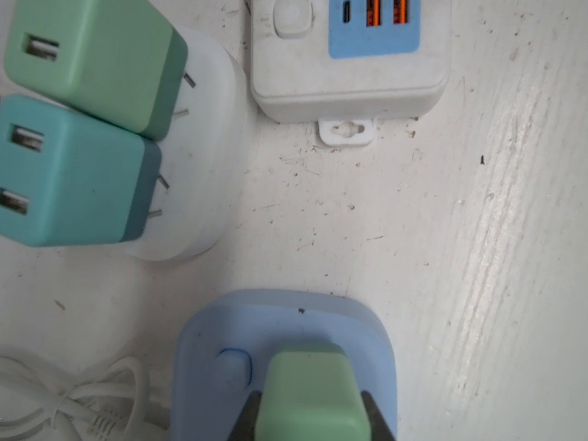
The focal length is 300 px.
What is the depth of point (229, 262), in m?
0.16
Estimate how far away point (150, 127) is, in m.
0.12
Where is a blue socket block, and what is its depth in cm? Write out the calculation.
Position in the image: (72, 171)
Endpoints: (51, 245), (84, 115)
Size in the image = √((84 − 51)² + (245 − 115)²) = 134 px
Real size ≈ 3.9 cm
Depth = focal length × real size ÷ size in the image = 300 × 3.9 ÷ 134 = 8.7 cm
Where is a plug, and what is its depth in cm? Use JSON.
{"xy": [96, 51], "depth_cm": 9.0}
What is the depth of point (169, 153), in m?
0.13
